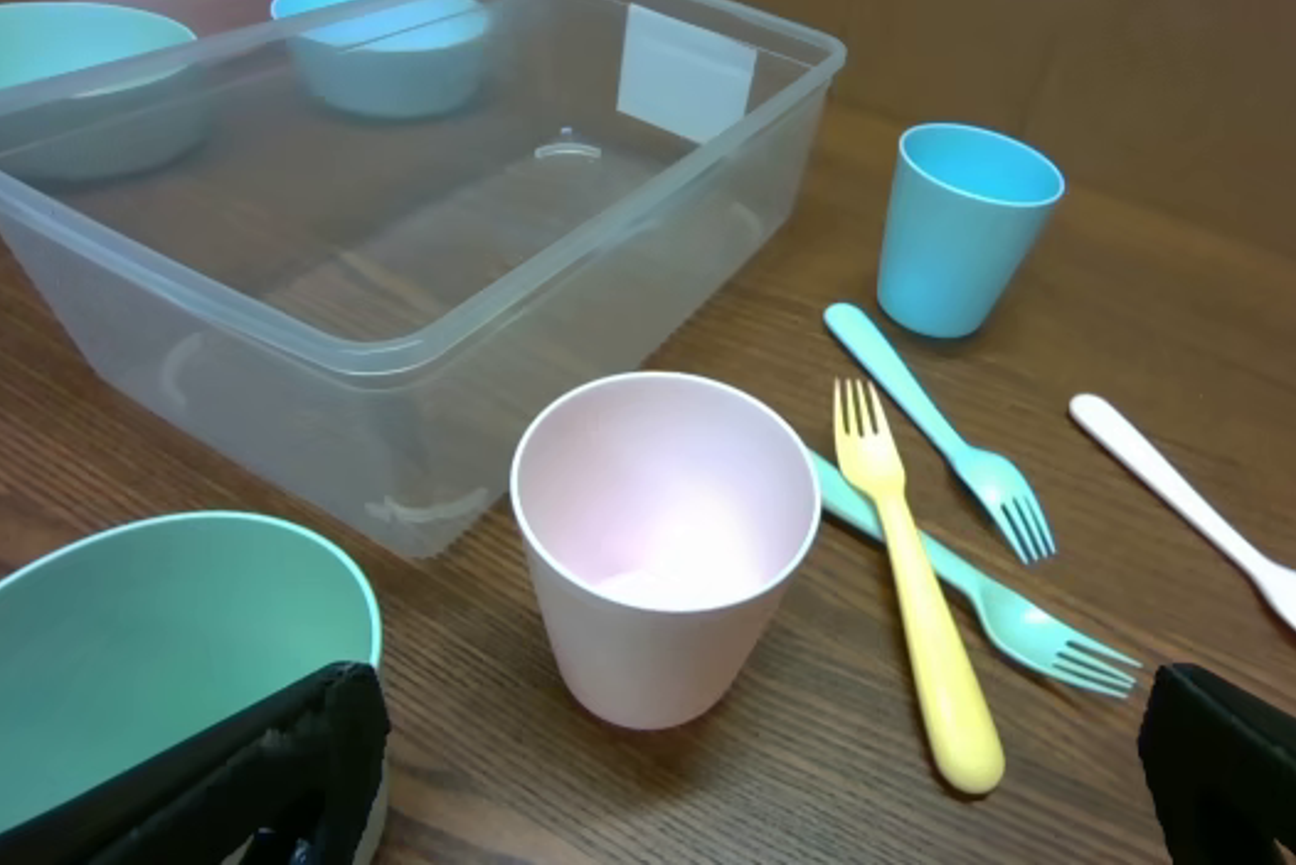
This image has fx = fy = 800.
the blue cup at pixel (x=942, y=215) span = 102 mm
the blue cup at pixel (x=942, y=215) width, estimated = 66 mm
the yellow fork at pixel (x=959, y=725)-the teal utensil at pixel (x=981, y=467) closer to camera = The yellow fork
